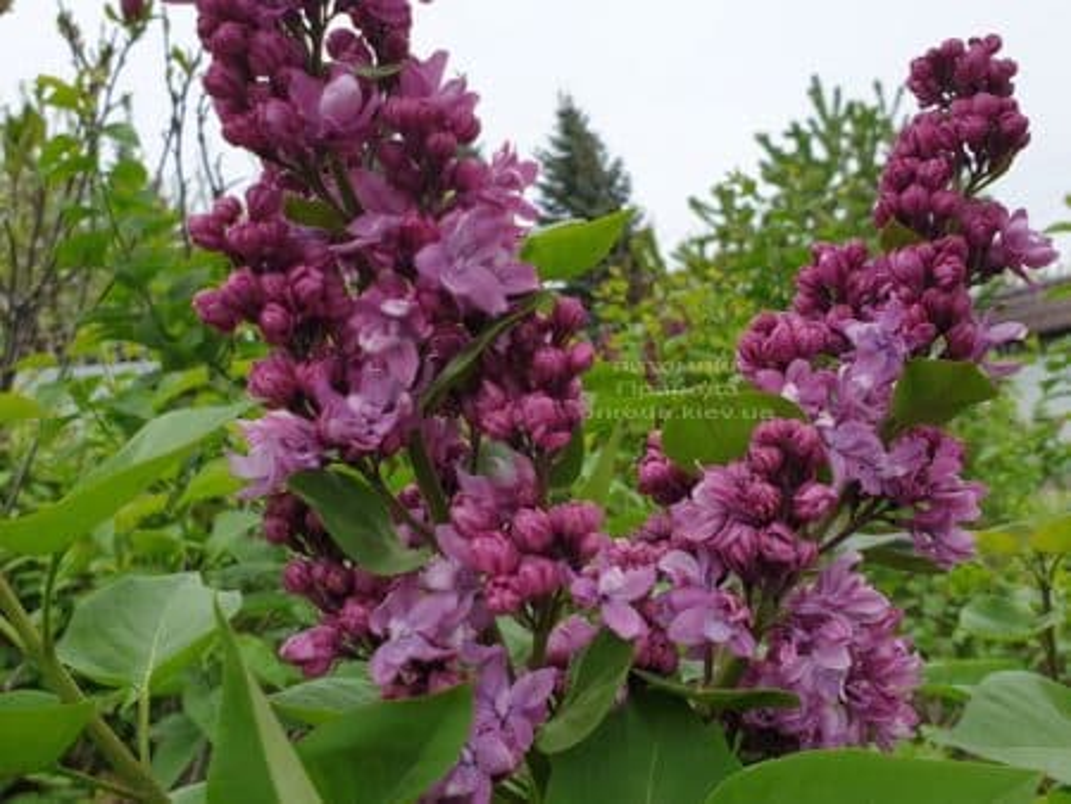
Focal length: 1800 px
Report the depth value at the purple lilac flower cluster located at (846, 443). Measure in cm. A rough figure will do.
Maybe 45 centimetres.
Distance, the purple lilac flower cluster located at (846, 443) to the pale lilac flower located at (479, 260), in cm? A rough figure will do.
I'd say 10 centimetres.
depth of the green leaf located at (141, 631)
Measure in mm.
It's 555 millimetres away.
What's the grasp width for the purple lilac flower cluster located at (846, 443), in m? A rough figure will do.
0.08 metres, roughly.
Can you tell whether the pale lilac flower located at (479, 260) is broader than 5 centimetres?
no
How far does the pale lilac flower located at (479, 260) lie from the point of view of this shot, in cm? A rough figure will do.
It's 44 centimetres away.
